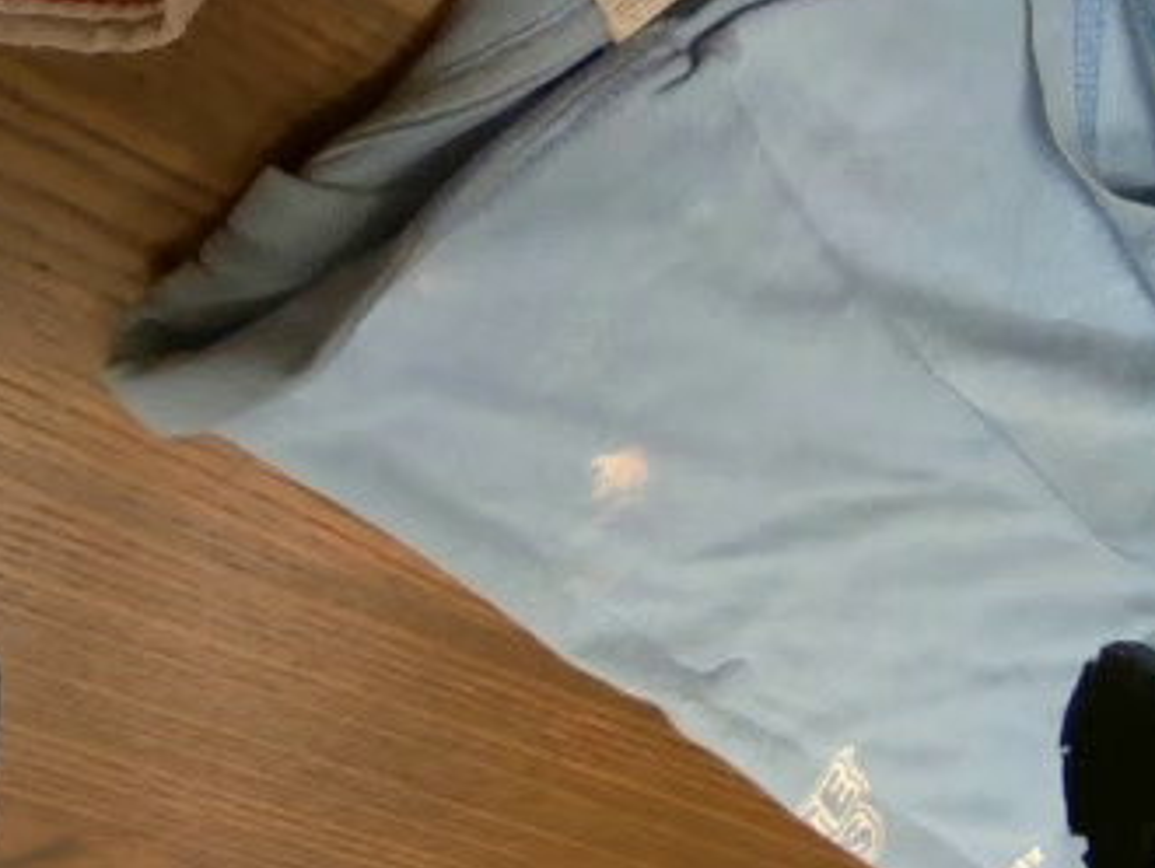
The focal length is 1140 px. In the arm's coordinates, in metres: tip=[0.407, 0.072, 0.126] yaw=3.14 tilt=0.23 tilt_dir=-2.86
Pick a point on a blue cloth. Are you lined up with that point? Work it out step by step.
Blue cloth: at (911, 330)
Where the gripper would land: (383, 199)
Error right in the picture ≈ 0.110 m
Error up in the picture ≈ -0.034 m
Picture right, in the arm's axes = (cos(yaw), sin(yaw)) = (cos(3.14), sin(3.14)) = (-1.000, 0.002)
Picture up, in the arm's axes = (-sin(yaw), cos(yaw)) = (-0.002, -1.000)
Move = error right · picture right + error up · picture up = 0.110 · (-1.000, 0.002) + (-0.034) · (-0.002, -1.000) = (-0.110, 0.034) m
Goal = tip + move = (0.407, 0.072) + (-0.110, 0.034) = (0.297, 0.106) m
Length of the move = √((-0.110)² + 0.034²) = 0.115 m
Lined up (within 0.02 m)? 0.115 ≥ 0.02, so no
